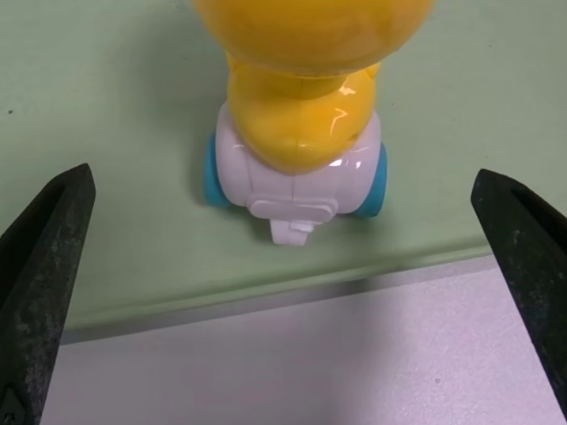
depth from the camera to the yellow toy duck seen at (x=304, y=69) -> approx. 9.7cm
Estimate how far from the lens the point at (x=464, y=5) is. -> approx. 20.2cm
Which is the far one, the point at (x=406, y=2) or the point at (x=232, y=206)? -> the point at (x=232, y=206)
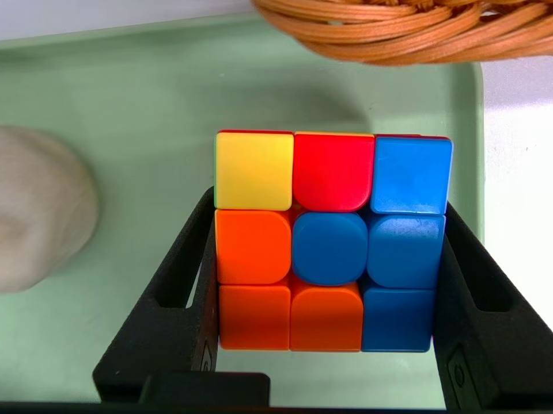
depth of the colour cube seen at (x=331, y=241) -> approx. 9.7cm
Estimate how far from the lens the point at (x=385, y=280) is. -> approx. 9.8cm
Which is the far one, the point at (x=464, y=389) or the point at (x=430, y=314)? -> the point at (x=430, y=314)
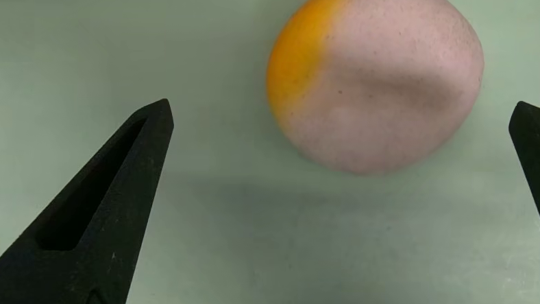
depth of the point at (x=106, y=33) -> approx. 16.9cm
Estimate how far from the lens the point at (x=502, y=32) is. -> approx. 14.4cm
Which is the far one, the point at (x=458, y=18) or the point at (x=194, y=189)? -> the point at (x=194, y=189)
